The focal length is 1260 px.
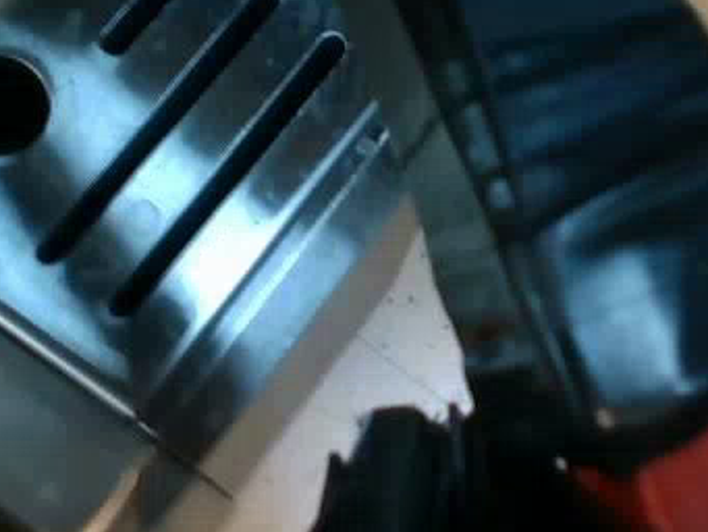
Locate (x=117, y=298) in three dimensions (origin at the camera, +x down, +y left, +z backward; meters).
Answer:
(0.006, 0.041, -0.222)

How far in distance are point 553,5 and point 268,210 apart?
0.139 meters

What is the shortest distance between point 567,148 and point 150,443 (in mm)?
142

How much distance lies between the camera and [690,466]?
0.287 ft

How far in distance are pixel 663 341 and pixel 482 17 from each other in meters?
0.028

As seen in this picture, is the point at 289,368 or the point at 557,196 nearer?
the point at 557,196

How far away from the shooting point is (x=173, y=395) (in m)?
0.221

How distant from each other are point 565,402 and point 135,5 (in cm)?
16.5

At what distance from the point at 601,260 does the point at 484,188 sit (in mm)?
10

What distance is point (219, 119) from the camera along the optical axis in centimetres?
23.3

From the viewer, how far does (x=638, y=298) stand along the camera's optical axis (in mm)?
90

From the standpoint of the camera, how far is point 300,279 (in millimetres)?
231

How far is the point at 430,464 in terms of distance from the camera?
0.336ft

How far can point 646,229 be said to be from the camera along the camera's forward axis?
9.1 cm

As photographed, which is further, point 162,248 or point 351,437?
point 351,437

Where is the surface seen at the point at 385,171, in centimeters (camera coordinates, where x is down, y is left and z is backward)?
(-1.8, -0.6, -23.9)

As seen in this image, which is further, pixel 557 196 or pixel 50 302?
pixel 50 302

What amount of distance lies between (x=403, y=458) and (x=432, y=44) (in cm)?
3.3

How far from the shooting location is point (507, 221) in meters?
0.092

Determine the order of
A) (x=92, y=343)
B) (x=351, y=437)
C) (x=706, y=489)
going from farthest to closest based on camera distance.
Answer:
(x=351, y=437), (x=92, y=343), (x=706, y=489)

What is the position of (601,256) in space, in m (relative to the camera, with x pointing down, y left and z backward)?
(-0.001, -0.018, -0.090)

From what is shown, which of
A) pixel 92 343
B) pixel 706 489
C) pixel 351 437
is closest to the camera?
pixel 706 489

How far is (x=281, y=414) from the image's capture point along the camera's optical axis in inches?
9.77
